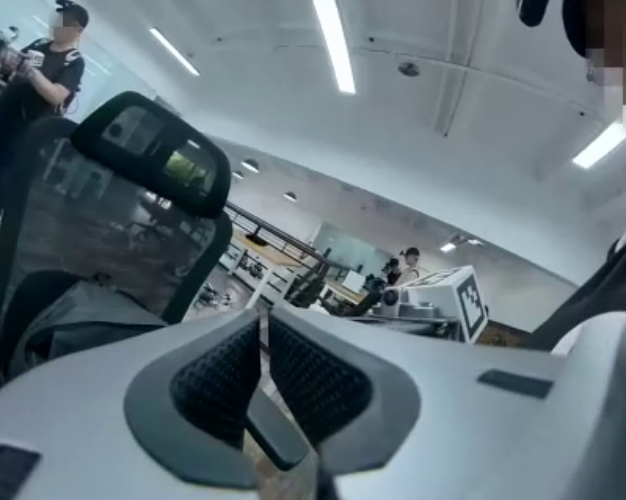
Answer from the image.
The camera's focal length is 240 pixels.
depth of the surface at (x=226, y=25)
About 2814 millimetres
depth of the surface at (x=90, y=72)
About 2259 millimetres
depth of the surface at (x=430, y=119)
About 3317 millimetres
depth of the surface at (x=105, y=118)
About 288 millimetres
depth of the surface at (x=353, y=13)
About 2052 millimetres
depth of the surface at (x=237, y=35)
About 3009 millimetres
